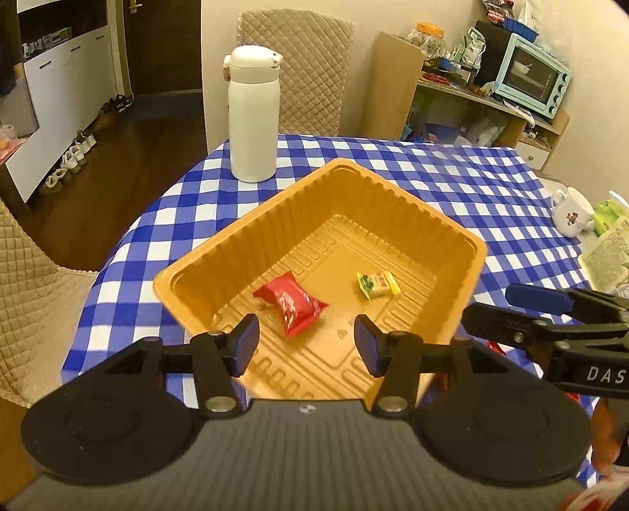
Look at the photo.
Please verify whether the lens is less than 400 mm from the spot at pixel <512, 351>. Yep
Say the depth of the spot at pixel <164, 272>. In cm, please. Maybe 22 cm.
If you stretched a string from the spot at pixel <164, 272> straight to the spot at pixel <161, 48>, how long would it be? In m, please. My estimate is 2.88 m.
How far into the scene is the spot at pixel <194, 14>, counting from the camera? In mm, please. About 1799 mm.
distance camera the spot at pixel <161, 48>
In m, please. About 2.01 m.
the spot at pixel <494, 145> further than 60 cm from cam Yep
